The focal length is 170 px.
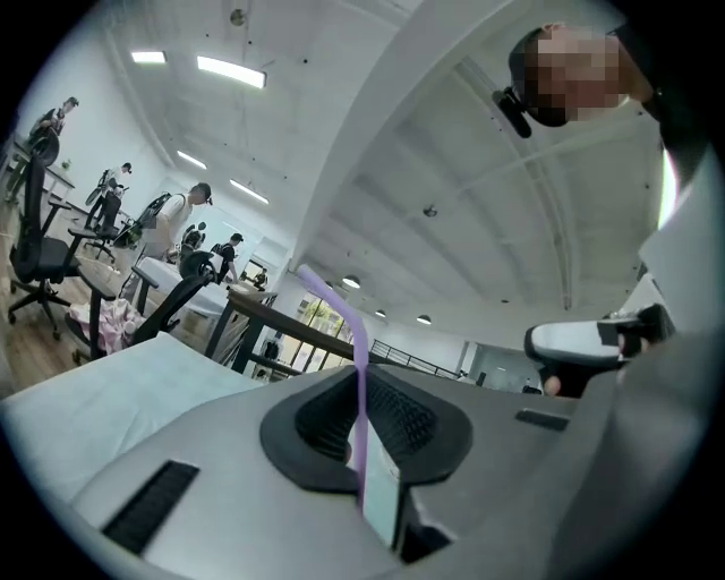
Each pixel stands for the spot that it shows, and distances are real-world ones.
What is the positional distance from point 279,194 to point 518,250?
5938mm

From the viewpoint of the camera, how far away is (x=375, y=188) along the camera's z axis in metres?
2.981

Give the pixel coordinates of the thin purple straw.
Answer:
[356, 351]

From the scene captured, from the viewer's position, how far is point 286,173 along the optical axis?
3.426 m

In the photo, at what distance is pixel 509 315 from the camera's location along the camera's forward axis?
13.656 feet

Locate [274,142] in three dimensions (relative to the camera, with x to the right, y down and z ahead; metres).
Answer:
(-1.720, -2.863, 2.607)

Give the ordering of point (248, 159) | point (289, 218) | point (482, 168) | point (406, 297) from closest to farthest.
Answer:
point (482, 168), point (248, 159), point (289, 218), point (406, 297)

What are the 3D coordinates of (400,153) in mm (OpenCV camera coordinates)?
(581, -1940, 2120)

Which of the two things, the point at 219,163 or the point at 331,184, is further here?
the point at 219,163

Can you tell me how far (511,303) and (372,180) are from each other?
5.233 m

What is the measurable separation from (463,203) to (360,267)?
4.538 meters

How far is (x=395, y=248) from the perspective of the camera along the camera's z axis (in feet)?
14.940

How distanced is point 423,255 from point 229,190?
605.8 cm

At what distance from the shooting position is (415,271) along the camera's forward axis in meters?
5.219

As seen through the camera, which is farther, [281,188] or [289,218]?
[289,218]

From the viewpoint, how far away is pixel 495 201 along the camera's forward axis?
206.2 cm

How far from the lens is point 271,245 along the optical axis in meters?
4.902

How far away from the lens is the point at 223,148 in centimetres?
298.5
